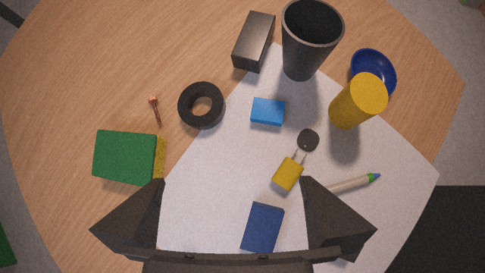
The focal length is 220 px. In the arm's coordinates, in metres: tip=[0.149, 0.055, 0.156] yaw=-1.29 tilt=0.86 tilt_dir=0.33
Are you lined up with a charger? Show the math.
Charger: pixel (288, 173)
Going straight down, the gripper lands at: (244, 177)
Gap right in the picture ≈ 0.052 m
Gap up in the picture ≈ 0.003 m
Picture right, in the arm's axes = (cos(yaw), sin(yaw)) = (cos(-1.29), sin(-1.29)) = (0.277, -0.961)
Picture up, in the arm's axes = (-sin(yaw), cos(yaw)) = (0.961, 0.277)
Move = gap right · picture right + gap up · picture up = 0.052 · (0.277, -0.961) + 0.003 · (0.961, 0.277) = (0.017, -0.049) m
New position = tip + move = (0.149, 0.055) + (0.017, -0.049) = (0.166, 0.006) m
Length of the move = √(0.017² + (-0.049)²) = 0.052 m
Lined up (within 0.02 m)? 0.052 ≥ 0.02, so no
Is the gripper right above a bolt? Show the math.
Bolt: pixel (155, 110)
Going straight down, the gripper lands at: (244, 177)
Gap right in the picture ≈ -0.121 m
Gap up in the picture ≈ 0.091 m
Picture right, in the arm's axes = (cos(yaw), sin(yaw)) = (cos(-1.29), sin(-1.29)) = (0.277, -0.961)
Picture up, in the arm's axes = (-sin(yaw), cos(yaw)) = (0.961, 0.277)
Move = gap right · picture right + gap up · picture up = -0.121 · (0.277, -0.961) + 0.091 · (0.961, 0.277) = (0.054, 0.141) m
New position = tip + move = (0.149, 0.055) + (0.054, 0.141) = (0.203, 0.196) m
Length of the move = √(0.054² + 0.141²) = 0.151 m
Lined up (within 0.02 m)? 0.151 ≥ 0.02, so no
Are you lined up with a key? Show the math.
Key: pixel (309, 136)
Going straight down, the gripper lands at: (244, 177)
Gap right in the picture ≈ 0.083 m
Gap up in the picture ≈ 0.047 m
Picture right, in the arm's axes = (cos(yaw), sin(yaw)) = (cos(-1.29), sin(-1.29)) = (0.277, -0.961)
Picture up, in the arm's axes = (-sin(yaw), cos(yaw)) = (0.961, 0.277)
Move = gap right · picture right + gap up · picture up = 0.083 · (0.277, -0.961) + 0.047 · (0.961, 0.277) = (0.068, -0.067) m
New position = tip + move = (0.149, 0.055) + (0.068, -0.067) = (0.217, -0.012) m
Length of the move = √(0.068² + (-0.067)²) = 0.095 m
Lined up (within 0.02 m)? 0.095 ≥ 0.02, so no
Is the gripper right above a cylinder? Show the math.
Cylinder: pixel (358, 101)
Going straight down, the gripper lands at: (244, 177)
Gap right in the picture ≈ 0.121 m
Gap up in the picture ≈ 0.068 m
Picture right, in the arm's axes = (cos(yaw), sin(yaw)) = (cos(-1.29), sin(-1.29)) = (0.277, -0.961)
Picture up, in the arm's axes = (-sin(yaw), cos(yaw)) = (0.961, 0.277)
Move = gap right · picture right + gap up · picture up = 0.121 · (0.277, -0.961) + 0.068 · (0.961, 0.277) = (0.099, -0.097) m
New position = tip + move = (0.149, 0.055) + (0.099, -0.097) = (0.248, -0.042) m
Length of the move = √(0.099² + (-0.097)²) = 0.139 m
Lined up (within 0.02 m)? 0.139 ≥ 0.02, so no
